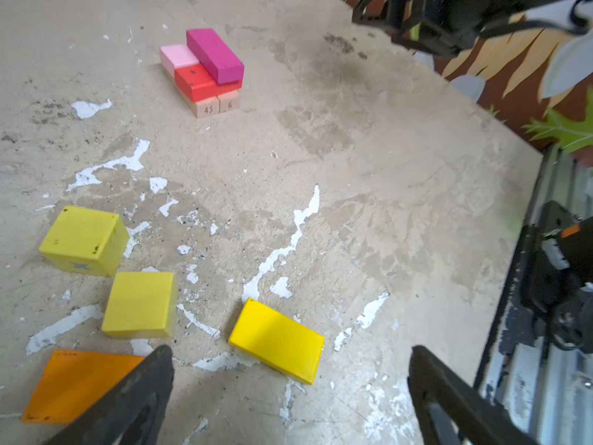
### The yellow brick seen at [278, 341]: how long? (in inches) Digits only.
2.3

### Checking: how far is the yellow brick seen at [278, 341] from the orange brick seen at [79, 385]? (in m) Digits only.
0.104

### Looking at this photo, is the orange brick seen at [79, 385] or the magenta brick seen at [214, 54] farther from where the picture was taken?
magenta brick

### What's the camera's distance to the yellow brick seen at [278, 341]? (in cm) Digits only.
15.9

